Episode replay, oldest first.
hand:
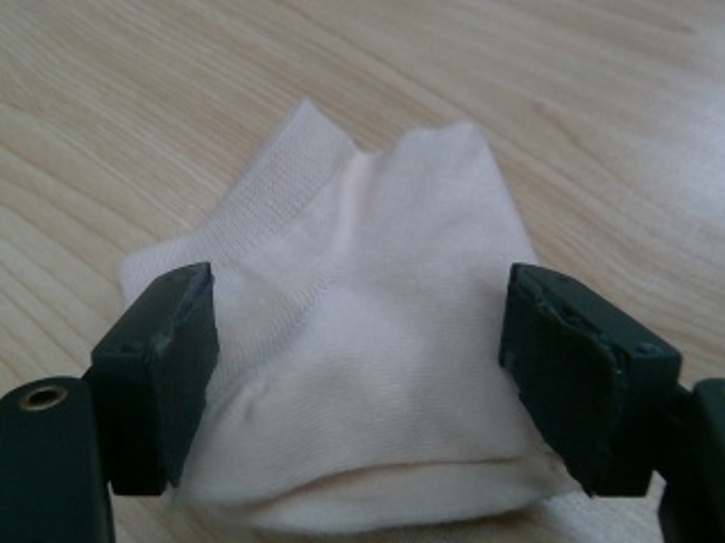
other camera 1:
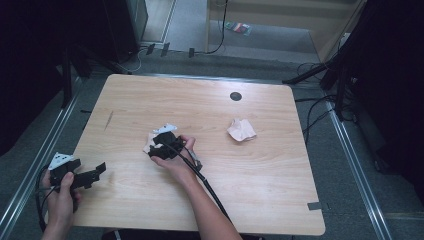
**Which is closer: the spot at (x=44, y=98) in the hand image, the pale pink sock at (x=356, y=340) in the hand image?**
the pale pink sock at (x=356, y=340) in the hand image

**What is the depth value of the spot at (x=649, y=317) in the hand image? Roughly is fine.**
~0.12 m

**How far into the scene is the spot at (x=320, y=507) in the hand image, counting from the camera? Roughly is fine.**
~0.08 m

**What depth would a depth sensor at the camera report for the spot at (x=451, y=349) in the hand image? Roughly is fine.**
~0.10 m

